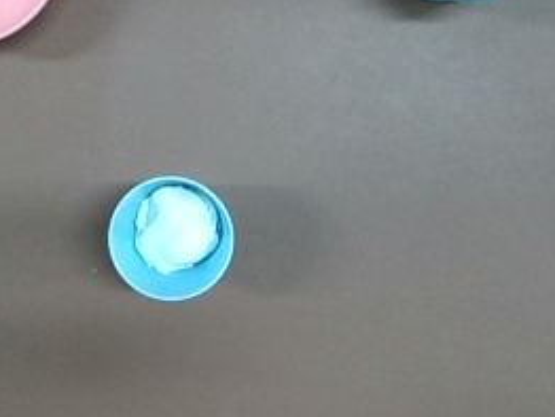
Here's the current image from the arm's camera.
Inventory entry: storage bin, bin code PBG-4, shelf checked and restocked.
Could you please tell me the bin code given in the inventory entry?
The bin code given is PBG-4.
For this image, determine the depth of the point near <172, 240>. Report lengths in millimetres. Roughly is fine.
558
From where this photo was taken, how far away is point <79, 174>, in millimetres? Roughly is fine.
564
What depth does the camera see point <147, 1> at, in millimetres? Roughly is fine.
553
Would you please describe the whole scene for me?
A round blue container, seen from above, sits on a plain grey-brown surface with a crumpled, pale bluish-white item inside it. Part of a pink rounded object shows in the top left corner, and a sliver of something dark blue is visible at the top edge towards the right. The rest of the surface is mostly bare, with soft shadows.
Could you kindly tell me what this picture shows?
It shows a top-down view of a blue cup-like container holding a crumpled pale item on a grey-brown surface.
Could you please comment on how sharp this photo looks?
The photo looks slightly soft, with little fine detail visible.
What distance separates the point near <172, 240> from point <431, 147>, in millimetres? Roughly is fine.
187
